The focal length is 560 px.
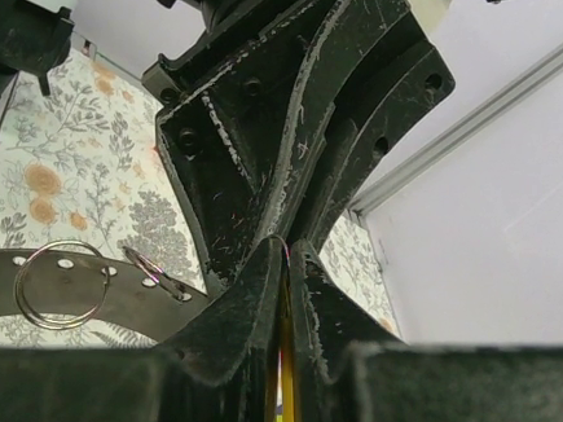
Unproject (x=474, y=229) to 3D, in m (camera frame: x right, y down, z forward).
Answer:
(0.340, 0.032, 0.983)

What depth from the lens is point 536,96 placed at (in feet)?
3.271

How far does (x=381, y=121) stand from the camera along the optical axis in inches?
7.93

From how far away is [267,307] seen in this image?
97 millimetres

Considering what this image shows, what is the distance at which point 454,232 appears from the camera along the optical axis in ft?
3.324

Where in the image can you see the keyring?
[18,285]

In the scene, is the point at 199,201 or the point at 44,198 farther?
the point at 44,198

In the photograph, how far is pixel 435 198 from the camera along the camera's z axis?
1.079 meters

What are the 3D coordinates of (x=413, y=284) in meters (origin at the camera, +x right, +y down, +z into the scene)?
(0.244, 0.134, 1.037)

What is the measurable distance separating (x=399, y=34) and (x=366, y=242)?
0.918m

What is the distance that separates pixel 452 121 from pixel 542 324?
1.379ft

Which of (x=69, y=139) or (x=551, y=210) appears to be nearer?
(x=69, y=139)

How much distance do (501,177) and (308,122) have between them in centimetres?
89.7

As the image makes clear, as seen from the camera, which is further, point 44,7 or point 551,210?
point 551,210

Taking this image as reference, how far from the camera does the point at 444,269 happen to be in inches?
39.25

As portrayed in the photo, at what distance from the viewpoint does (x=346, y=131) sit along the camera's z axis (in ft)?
0.648

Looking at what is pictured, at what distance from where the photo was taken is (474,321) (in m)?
0.915

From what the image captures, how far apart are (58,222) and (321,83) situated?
1.493 feet
